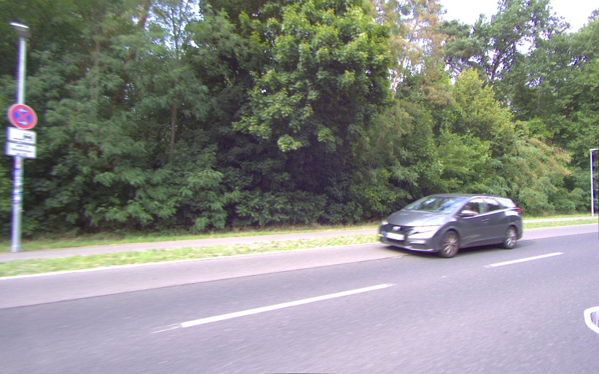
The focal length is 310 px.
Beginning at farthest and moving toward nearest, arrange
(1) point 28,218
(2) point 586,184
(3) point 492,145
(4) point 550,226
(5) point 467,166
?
(2) point 586,184
(3) point 492,145
(5) point 467,166
(4) point 550,226
(1) point 28,218

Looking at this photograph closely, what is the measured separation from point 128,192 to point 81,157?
4.17 meters

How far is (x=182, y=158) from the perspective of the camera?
13.3 m

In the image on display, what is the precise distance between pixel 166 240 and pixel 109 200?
488 cm

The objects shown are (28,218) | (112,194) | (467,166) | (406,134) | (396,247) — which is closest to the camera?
(396,247)

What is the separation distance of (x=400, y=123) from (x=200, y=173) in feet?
38.2

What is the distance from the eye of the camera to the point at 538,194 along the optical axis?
895 inches

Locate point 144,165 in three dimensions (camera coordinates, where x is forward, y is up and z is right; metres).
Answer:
(13.31, 1.02, -6.80)

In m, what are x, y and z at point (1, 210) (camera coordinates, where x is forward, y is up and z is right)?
(9.43, -0.63, -9.23)

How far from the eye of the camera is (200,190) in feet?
43.3

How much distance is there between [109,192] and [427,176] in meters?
15.7

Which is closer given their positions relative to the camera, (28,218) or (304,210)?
(28,218)

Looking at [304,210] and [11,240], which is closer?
[11,240]

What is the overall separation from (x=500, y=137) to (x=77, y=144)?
26.6 metres

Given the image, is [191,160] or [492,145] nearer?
[191,160]

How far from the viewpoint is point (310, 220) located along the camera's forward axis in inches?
626

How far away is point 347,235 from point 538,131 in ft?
100.0

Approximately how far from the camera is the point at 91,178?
1026 cm

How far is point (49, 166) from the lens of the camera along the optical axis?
10381mm

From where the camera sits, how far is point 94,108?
1147cm

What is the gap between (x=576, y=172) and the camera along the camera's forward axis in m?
29.4

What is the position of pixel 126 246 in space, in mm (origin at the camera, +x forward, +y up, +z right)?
(8116, -1442, -4643)

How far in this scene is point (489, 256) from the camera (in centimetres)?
693
